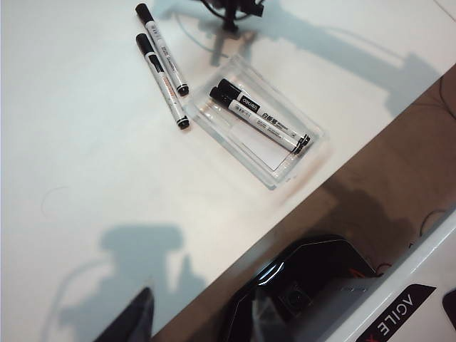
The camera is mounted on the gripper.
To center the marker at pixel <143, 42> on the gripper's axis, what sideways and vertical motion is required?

11.8 cm left and 1.9 cm up

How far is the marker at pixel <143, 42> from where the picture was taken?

44.3 cm

